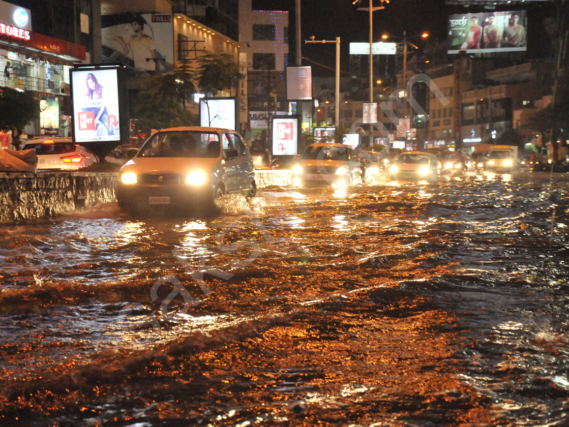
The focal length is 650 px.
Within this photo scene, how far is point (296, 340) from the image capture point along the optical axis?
4.05 m

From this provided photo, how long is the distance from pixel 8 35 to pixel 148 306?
29.5 m

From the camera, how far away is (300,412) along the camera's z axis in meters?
2.87

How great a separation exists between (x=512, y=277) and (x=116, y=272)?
3767mm

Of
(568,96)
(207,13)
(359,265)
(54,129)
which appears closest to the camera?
(359,265)

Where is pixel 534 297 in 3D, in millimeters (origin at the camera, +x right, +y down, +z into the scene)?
(2035, 687, 5312)

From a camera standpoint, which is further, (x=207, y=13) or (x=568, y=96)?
(x=207, y=13)

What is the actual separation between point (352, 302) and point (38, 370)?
2.47 meters

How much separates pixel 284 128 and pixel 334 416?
28.8m

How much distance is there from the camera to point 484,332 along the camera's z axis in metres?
4.23

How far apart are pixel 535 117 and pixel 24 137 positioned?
116 ft

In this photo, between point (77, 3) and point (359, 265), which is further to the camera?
point (77, 3)

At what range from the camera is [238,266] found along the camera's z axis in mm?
6666

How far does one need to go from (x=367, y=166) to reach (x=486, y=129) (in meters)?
55.5

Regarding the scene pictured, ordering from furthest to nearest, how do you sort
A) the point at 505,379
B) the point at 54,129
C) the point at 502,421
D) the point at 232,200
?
the point at 54,129, the point at 232,200, the point at 505,379, the point at 502,421

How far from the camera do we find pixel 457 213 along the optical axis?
12.9 meters

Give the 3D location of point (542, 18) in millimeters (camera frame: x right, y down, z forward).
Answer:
(27107, -20474, 68335)

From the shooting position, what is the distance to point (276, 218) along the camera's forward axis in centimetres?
1134

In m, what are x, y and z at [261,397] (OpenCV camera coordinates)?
(-0.11, 0.86, 3.06)

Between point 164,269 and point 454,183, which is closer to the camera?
point 164,269

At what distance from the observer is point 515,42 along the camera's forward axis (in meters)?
51.6

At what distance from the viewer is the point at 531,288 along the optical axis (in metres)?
5.70

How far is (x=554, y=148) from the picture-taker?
1854 inches
